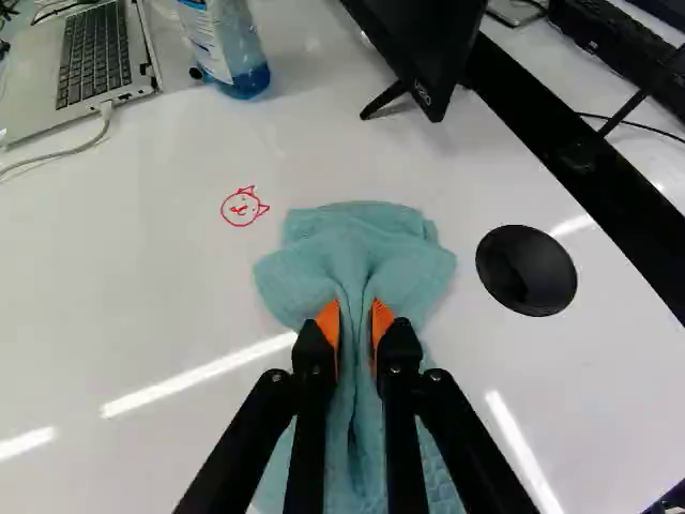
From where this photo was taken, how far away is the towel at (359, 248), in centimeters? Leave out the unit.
22.1

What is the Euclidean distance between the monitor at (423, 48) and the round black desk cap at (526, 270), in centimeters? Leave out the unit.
21.9

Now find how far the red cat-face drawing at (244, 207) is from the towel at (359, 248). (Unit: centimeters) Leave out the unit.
13.4

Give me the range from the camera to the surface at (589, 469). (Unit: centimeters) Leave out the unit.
17.5

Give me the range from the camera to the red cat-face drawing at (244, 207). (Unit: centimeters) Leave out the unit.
26.4

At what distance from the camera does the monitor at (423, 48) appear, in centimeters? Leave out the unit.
22.5

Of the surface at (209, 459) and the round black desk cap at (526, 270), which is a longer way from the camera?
round black desk cap at (526, 270)

